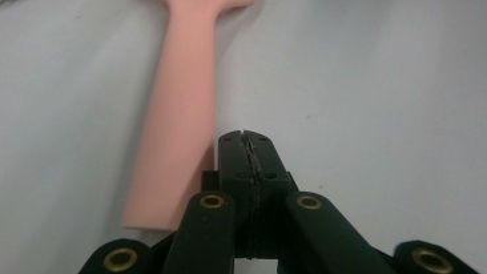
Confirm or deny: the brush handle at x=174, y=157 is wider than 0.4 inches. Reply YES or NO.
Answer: YES
